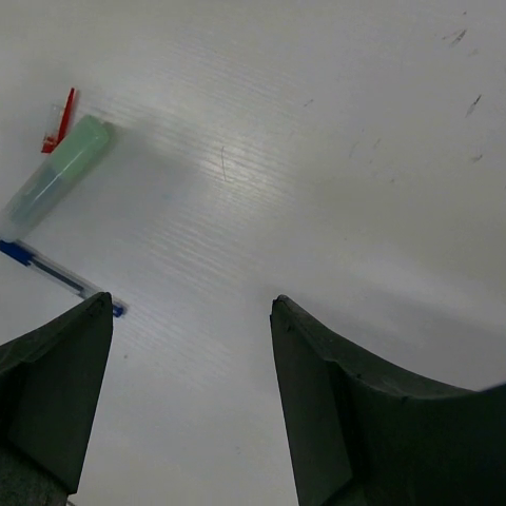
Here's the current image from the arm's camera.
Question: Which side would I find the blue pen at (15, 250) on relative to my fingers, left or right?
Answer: Left

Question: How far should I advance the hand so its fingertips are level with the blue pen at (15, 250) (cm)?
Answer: 11.9 centimetres

